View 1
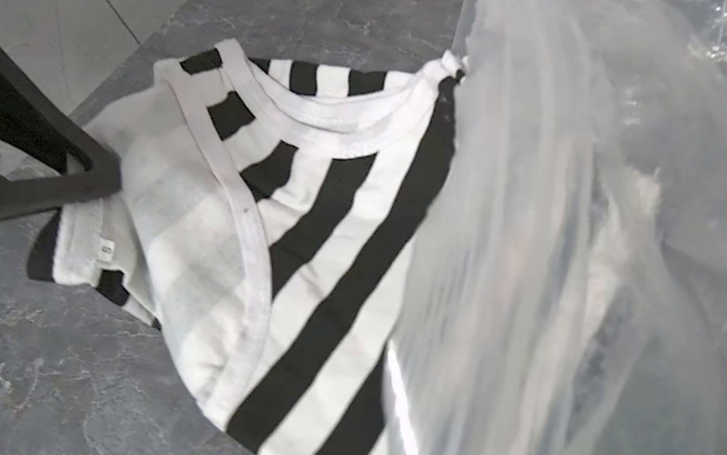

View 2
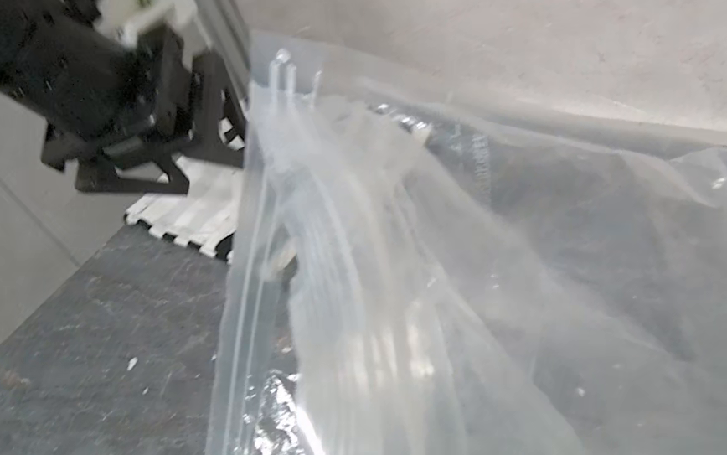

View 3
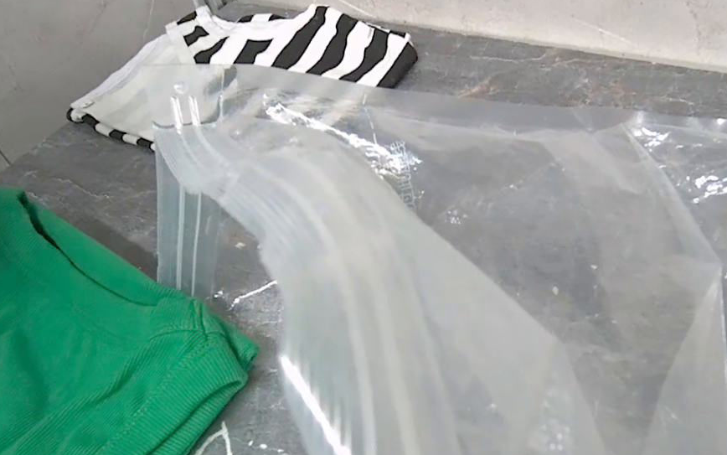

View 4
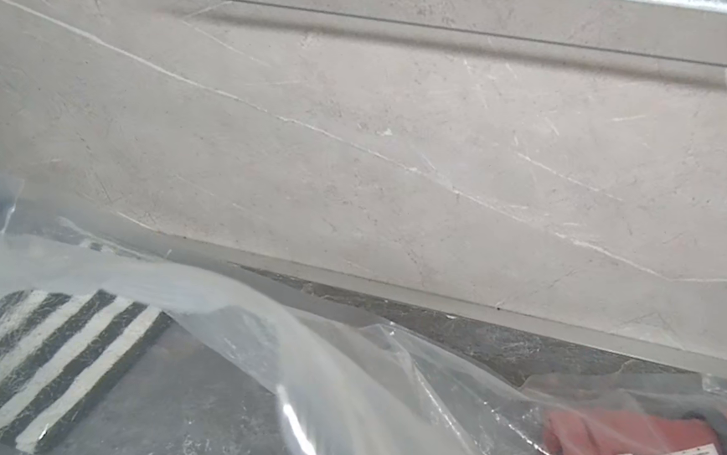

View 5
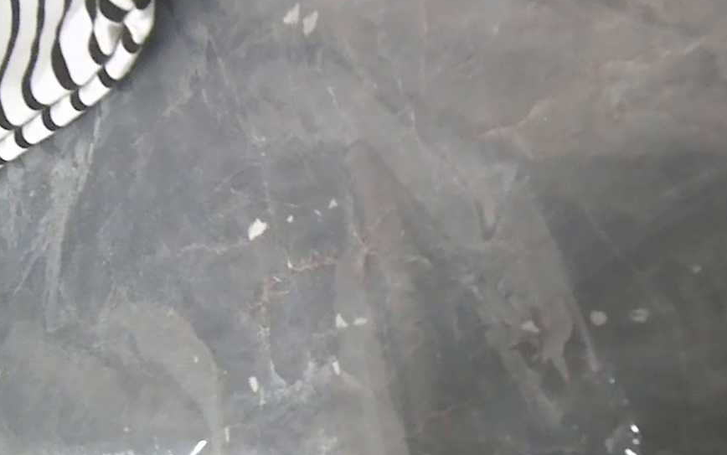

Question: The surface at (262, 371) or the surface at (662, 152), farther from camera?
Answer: Of the surface at (262, 371) and the surface at (662, 152), the one sitting further away is the surface at (262, 371).

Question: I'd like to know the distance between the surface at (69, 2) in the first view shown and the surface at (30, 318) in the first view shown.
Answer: In the real scene, the surface at (69, 2) in the first view shown and the surface at (30, 318) in the first view shown are separated by 0.252 m, point to point.

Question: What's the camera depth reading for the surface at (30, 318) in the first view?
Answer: Judging by eye, the surface at (30, 318) in the first view is 0.331 m from the camera.

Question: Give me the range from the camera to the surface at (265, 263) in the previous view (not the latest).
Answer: Along the camera's viewing axis, the surface at (265, 263) in the previous view (not the latest) is 0.604 m out.

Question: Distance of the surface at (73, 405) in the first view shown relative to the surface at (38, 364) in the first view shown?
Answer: In the real scene, the surface at (38, 364) in the first view shown and the surface at (73, 405) in the first view shown are separated by 0.037 m, point to point.

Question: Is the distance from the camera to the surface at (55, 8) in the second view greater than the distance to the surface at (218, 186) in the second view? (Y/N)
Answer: N

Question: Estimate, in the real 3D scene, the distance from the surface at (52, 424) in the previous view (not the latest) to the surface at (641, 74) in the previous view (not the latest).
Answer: The surface at (52, 424) in the previous view (not the latest) and the surface at (641, 74) in the previous view (not the latest) are 0.491 m apart.

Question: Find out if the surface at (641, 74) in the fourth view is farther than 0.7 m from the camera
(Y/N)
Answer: N

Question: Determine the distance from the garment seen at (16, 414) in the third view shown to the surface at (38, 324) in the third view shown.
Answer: The distance from the garment seen at (16, 414) in the third view shown to the surface at (38, 324) in the third view shown is 0.055 m.

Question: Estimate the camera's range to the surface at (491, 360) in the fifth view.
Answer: The distance from the camera to the surface at (491, 360) in the fifth view comes out to 0.110 m.

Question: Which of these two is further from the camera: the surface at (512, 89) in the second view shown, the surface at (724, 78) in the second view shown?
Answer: Of the surface at (512, 89) in the second view shown and the surface at (724, 78) in the second view shown, the one with the larger depth is the surface at (512, 89) in the second view shown.

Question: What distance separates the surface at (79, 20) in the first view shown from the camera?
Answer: From where the picture was taken, the surface at (79, 20) in the first view shown is about 0.492 m away.

